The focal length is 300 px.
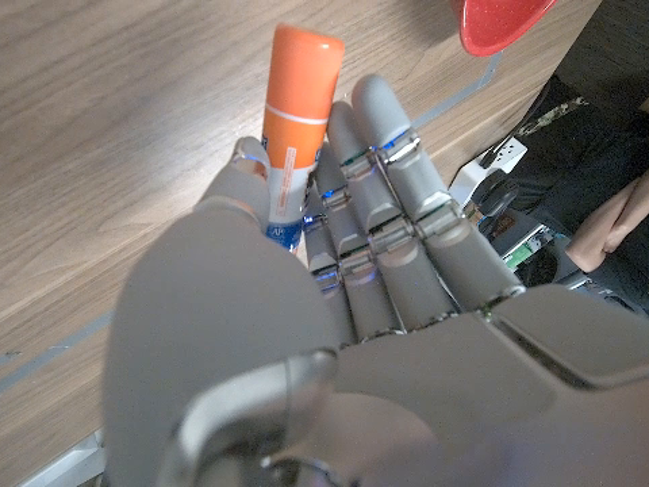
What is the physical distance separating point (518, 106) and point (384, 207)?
0.60 meters

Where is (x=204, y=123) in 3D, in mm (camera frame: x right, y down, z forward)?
(-86, -78, 212)

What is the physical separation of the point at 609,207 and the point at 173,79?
154.4 centimetres

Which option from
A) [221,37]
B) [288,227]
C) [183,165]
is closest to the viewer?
[288,227]

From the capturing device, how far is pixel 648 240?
1.19 m

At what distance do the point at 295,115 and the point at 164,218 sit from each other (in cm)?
18.6

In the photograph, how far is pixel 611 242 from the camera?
123.0 cm

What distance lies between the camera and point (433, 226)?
105 mm

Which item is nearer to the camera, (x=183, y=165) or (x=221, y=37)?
(x=221, y=37)

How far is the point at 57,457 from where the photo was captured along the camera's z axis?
44.3cm

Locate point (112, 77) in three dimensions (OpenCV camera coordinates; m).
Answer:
(-0.116, -0.083, 0.160)

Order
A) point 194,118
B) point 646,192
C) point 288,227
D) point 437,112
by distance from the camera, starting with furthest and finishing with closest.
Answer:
point 646,192 > point 437,112 > point 194,118 > point 288,227

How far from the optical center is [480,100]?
463mm

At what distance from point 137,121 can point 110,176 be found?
4.2 cm

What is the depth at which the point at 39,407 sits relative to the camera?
12.66 inches

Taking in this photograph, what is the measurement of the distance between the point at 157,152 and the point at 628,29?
1836mm

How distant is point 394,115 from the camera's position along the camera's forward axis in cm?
11.4

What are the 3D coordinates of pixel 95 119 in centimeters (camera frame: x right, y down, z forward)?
(-13.3, -6.6, 16.7)

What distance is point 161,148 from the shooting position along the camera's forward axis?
204mm

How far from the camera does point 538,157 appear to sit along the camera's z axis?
1.30 metres

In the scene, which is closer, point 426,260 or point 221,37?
point 426,260

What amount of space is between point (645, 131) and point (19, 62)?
191.0 cm

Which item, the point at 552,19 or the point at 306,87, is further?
the point at 552,19
